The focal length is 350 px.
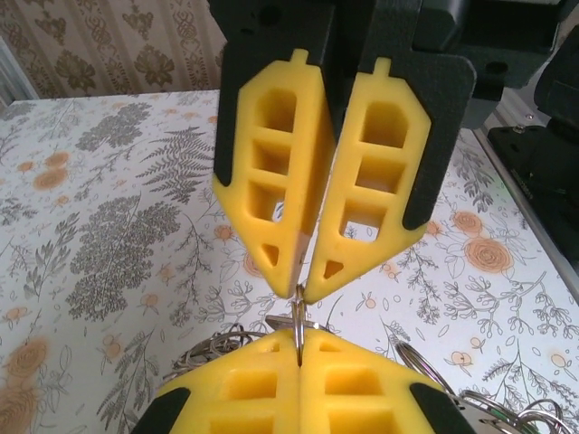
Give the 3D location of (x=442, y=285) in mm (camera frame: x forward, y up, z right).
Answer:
(298, -58, 128)

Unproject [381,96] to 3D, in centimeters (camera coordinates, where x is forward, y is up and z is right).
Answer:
(8.1, 2.8, 2.0)

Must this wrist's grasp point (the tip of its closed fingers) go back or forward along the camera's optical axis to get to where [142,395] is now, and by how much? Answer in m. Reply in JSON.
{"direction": "forward", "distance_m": 0.157}

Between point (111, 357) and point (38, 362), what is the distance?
0.191ft

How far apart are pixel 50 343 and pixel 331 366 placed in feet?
0.99

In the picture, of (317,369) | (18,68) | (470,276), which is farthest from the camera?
(18,68)

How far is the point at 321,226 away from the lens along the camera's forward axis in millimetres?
90

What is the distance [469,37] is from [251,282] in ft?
0.84

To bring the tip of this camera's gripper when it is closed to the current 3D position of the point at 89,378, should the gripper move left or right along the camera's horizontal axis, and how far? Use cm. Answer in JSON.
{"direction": "left", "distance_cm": 15.4}

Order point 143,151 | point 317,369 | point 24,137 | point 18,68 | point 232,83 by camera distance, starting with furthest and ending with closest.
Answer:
point 18,68 → point 24,137 → point 143,151 → point 232,83 → point 317,369

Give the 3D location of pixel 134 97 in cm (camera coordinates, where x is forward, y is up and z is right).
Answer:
(57.2, 19.7, -25.9)

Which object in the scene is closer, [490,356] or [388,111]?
[388,111]

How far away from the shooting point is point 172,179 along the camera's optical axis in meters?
0.42

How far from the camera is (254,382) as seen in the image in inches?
2.86

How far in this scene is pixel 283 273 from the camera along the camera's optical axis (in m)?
0.10

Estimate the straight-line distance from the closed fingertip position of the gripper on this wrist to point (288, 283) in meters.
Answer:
0.02

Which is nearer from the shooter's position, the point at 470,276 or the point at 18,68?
the point at 470,276

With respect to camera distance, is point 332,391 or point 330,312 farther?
point 330,312

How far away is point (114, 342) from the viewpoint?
0.28 meters

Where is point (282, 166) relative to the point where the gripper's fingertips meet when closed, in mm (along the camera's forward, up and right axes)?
(10, 49, -5)

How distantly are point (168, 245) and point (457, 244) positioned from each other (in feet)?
0.91

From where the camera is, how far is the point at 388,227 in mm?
86

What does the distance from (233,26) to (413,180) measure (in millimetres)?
69

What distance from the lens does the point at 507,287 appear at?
293 mm

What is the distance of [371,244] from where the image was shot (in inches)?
3.46

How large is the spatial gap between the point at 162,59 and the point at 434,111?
623mm

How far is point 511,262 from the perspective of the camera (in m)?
0.31
